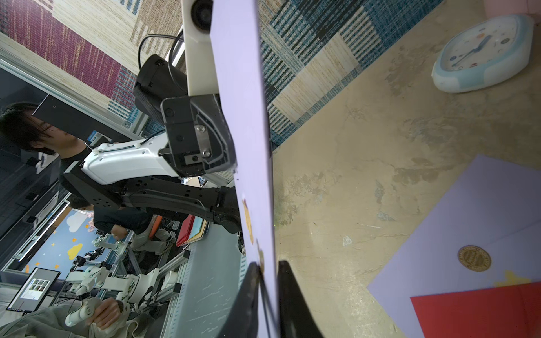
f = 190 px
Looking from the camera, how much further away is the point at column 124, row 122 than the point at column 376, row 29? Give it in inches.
7.2 inches
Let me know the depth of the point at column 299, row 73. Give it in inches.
22.5 inches
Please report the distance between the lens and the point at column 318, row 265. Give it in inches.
13.6 inches
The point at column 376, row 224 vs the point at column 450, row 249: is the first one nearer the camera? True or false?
false
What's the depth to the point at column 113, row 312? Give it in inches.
32.7 inches
